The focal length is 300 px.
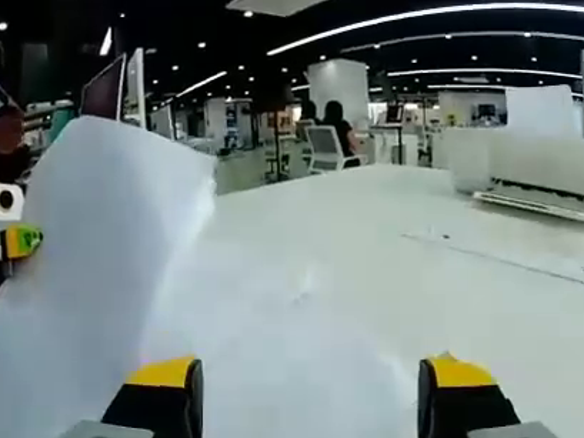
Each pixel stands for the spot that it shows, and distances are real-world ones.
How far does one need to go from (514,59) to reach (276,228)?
6410 mm

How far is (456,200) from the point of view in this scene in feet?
1.752

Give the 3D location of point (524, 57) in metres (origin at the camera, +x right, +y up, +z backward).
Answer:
(4.469, 3.235, -3.916)

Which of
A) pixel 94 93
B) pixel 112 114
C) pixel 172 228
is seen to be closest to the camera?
pixel 172 228

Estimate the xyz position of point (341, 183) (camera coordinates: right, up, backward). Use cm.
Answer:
(12.4, 9.0, -74.4)

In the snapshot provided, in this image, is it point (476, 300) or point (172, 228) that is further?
point (476, 300)

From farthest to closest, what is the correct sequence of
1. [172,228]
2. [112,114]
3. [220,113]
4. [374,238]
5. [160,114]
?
[220,113] > [160,114] > [112,114] > [374,238] > [172,228]

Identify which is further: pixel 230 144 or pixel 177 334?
pixel 230 144

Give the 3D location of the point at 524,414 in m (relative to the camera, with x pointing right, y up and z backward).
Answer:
(0.130, -0.110, -0.103)

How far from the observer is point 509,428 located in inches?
1.78

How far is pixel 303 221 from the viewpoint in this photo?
47.5 centimetres

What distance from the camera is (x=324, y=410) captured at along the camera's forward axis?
143 mm

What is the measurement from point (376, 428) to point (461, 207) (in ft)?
1.533

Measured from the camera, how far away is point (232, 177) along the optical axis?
5088 millimetres

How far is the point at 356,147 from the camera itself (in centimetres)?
310.0

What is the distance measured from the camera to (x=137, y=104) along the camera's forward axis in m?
2.945

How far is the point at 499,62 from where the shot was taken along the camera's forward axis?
4164 mm

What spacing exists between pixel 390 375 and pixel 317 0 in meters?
3.799

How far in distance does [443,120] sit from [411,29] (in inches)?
69.68

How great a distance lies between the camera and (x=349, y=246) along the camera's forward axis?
1.207 feet

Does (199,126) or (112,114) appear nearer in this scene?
(112,114)

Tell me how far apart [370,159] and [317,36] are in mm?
2555

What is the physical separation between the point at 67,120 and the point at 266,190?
1.284 m
